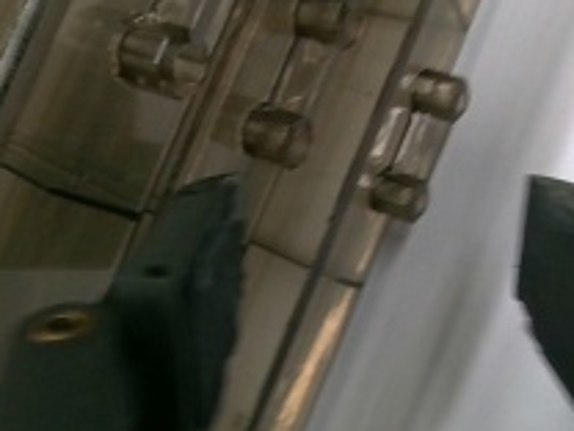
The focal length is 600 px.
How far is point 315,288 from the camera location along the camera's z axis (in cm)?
16.0

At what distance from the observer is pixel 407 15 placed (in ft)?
0.524

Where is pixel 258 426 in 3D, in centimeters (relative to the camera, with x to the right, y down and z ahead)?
(-0.7, 5.7, 16.2)

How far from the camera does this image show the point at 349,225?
157 millimetres

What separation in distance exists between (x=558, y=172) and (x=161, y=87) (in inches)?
3.85

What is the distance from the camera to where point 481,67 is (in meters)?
0.152

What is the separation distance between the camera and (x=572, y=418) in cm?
12.7

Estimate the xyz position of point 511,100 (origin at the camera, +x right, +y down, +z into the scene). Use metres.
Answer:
(0.057, -0.029, 0.147)

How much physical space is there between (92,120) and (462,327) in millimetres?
97

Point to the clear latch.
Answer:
(415,139)

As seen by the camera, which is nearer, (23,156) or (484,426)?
(23,156)

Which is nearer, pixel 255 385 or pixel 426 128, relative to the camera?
pixel 426 128

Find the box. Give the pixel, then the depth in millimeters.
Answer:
[97, 133], 92 millimeters

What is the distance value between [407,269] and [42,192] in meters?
0.092

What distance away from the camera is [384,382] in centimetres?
14.9

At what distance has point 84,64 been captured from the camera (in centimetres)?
8.6

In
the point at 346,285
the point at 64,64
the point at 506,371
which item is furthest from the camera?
the point at 346,285

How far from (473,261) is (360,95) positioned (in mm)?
54

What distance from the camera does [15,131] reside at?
0.082 meters
